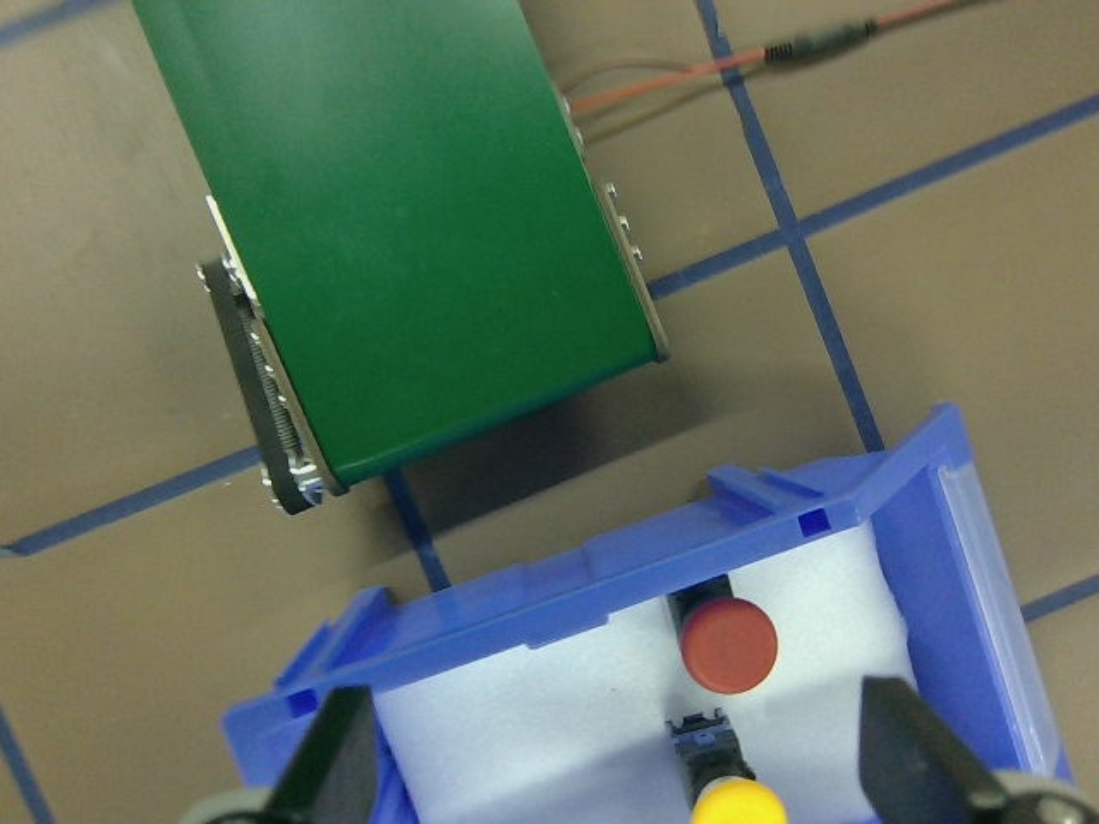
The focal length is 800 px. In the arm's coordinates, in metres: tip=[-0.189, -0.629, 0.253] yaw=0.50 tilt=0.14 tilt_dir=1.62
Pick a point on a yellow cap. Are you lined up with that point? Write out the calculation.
Yellow cap: at (730, 799)
Going straight down, the gripper lands at: (567, 580)
Gap right in the image: about 0.070 m
Gap up in the image: about -0.102 m
Image right, in the arm's axes = (cos(yaw), sin(yaw)) = (cos(0.50), sin(0.50)) = (0.878, 0.479)
Image up, in the arm's axes = (-sin(yaw), cos(yaw)) = (-0.479, 0.878)
Move = gap right * image right + gap up * image up = 0.070 * (0.878, 0.479) + (-0.102) * (-0.479, 0.878) = (0.110, -0.056) m
Goal = tip + move = (-0.189, -0.629) + (0.110, -0.056) = (-0.079, -0.685) m
Length of the move = sqrt(0.110^2 + (-0.056)^2) = 0.123 m
Lined up (within 0.02 m)? 0.123 >= 0.02, so no
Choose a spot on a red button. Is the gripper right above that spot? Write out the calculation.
Red button: at (727, 639)
Going straight down, the gripper lands at: (567, 580)
Gap right in the image: about 0.072 m
Gap up in the image: about -0.038 m
Image right, in the arm's axes = (cos(yaw), sin(yaw)) = (cos(0.50), sin(0.50)) = (0.878, 0.479)
Image up, in the arm's axes = (-sin(yaw), cos(yaw)) = (-0.479, 0.878)
Move = gap right * image right + gap up * image up = 0.072 * (0.878, 0.479) + (-0.038) * (-0.479, 0.878) = (0.081, 0.001) m
Goal = tip + move = (-0.189, -0.629) + (0.081, 0.001) = (-0.108, -0.628) m
Length of the move = sqrt(0.081^2 + 0.001^2) = 0.081 m
Lined up (within 0.02 m)? 0.081 >= 0.02, so no
